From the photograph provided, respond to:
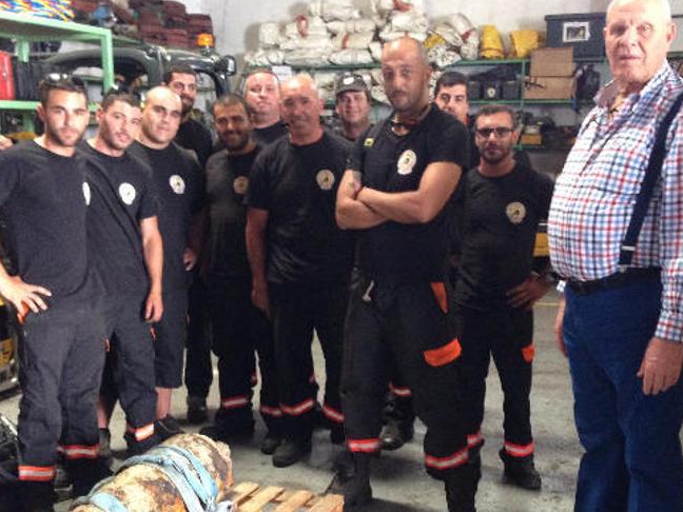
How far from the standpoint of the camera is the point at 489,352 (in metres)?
3.15

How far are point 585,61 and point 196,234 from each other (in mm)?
6350

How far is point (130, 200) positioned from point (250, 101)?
1045mm

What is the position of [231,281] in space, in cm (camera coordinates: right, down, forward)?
(-59, 14, 359)

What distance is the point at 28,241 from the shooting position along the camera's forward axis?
108 inches

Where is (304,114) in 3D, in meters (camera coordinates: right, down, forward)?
(-0.17, -0.66, 3.13)

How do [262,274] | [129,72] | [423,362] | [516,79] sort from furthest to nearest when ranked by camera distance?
[516,79] > [129,72] > [262,274] > [423,362]

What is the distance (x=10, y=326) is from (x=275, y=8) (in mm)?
7481

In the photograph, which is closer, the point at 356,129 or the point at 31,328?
the point at 31,328

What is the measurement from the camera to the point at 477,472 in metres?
2.86

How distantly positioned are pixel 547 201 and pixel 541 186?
0.24 ft

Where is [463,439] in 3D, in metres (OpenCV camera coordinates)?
(0.49, 0.74, 2.72)

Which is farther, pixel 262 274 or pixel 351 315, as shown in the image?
pixel 262 274

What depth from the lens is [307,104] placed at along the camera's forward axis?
313 centimetres

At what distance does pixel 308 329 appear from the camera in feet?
11.1

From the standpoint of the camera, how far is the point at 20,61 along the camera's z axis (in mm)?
4498

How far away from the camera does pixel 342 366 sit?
3204 mm

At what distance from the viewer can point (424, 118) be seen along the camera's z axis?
104 inches

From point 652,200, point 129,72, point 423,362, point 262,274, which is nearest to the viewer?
point 652,200

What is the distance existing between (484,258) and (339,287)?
70 centimetres

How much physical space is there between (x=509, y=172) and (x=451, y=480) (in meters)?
1.39

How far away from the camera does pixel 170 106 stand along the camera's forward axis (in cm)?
327

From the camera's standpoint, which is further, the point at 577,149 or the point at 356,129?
the point at 356,129
